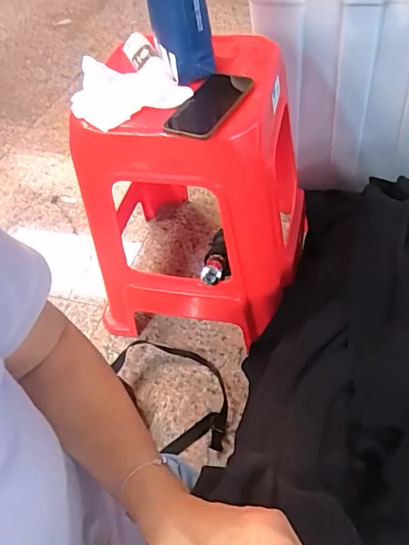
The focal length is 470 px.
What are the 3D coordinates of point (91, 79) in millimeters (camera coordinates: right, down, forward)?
(-172, -292, 696)

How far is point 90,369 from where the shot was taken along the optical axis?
16.12 inches

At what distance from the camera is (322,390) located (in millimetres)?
710

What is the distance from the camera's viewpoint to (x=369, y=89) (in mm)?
956

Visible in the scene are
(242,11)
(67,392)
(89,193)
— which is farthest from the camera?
(242,11)

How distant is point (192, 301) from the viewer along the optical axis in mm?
884

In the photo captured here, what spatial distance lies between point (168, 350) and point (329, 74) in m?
0.675

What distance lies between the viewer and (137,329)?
3.362ft

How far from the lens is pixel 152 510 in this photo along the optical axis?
32.6 centimetres

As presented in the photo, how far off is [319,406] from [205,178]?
37.9 centimetres

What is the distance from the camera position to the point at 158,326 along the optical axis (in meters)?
1.023

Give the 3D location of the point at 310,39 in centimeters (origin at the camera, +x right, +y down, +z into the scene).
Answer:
(21.2, -46.8, 89.7)

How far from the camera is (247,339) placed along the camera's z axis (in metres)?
0.939

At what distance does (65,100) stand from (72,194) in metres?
0.427

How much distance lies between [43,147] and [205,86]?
87.2 cm

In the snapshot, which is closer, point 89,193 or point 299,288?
point 89,193

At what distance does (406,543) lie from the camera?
63.6cm

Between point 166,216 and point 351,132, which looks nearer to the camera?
point 351,132

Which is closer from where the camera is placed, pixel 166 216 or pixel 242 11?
pixel 166 216

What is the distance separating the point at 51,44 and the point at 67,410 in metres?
1.806

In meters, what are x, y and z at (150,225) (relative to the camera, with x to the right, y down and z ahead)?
(-0.139, -0.123, 1.200)

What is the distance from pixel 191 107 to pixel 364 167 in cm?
56.0

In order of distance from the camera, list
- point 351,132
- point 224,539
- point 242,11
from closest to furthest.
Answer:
point 224,539 < point 351,132 < point 242,11
